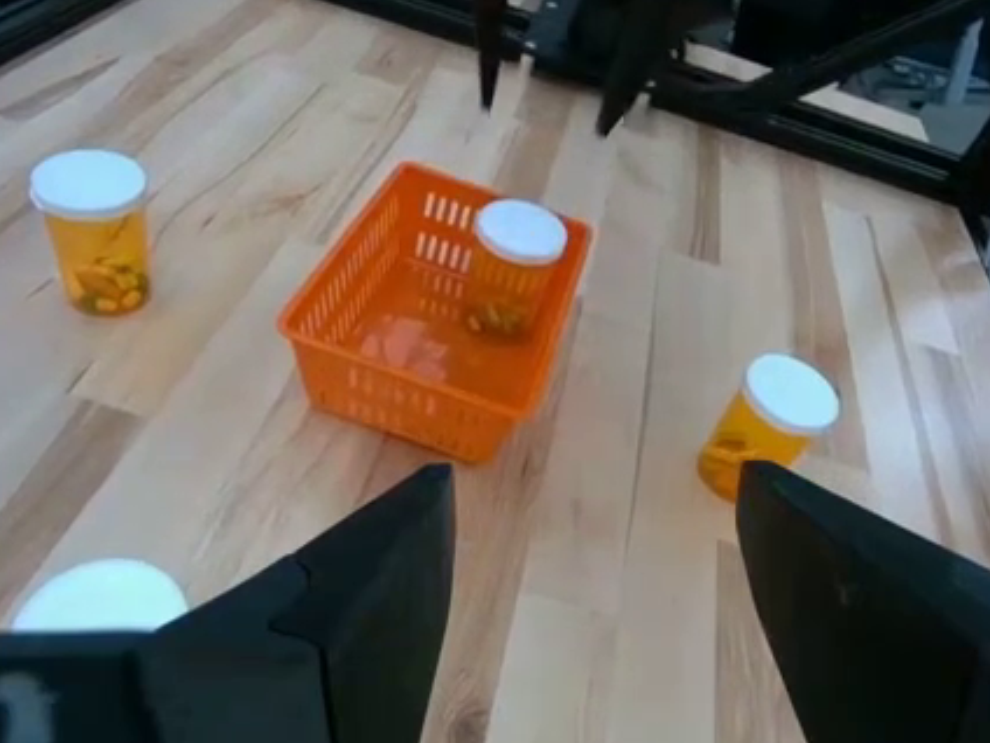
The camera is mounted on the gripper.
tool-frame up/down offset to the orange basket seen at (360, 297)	Down by 0.05 meters.
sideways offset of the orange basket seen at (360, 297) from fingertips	Left by 0.10 meters.
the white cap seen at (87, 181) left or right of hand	Left.
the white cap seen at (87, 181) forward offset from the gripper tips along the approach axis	0.24 meters.
